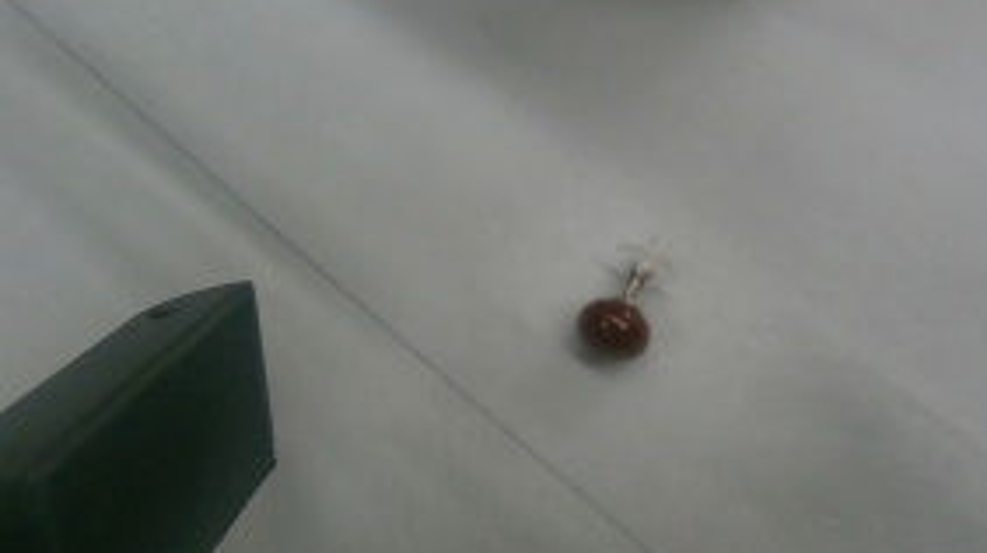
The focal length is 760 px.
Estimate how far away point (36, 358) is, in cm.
12.3
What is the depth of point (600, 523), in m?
0.115
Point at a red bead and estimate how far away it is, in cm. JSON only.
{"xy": [614, 323], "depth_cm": 11.6}
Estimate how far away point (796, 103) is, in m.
0.137
